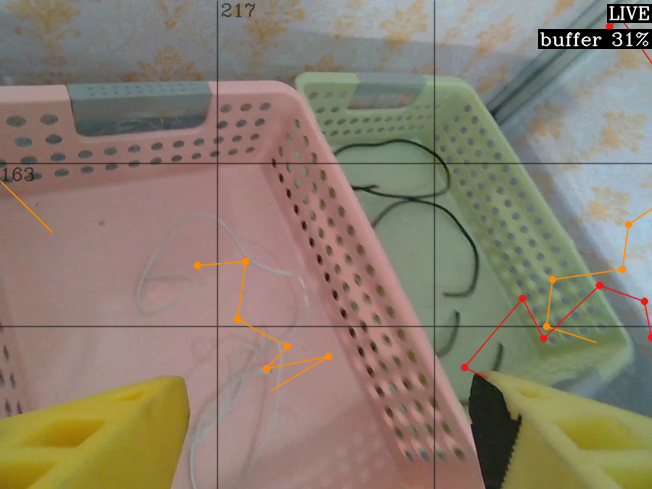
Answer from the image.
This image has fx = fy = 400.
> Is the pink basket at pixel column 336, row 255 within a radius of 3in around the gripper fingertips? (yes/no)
No
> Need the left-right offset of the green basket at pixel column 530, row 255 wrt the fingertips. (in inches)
7.7in to the right
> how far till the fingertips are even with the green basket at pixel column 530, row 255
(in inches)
~10.8in
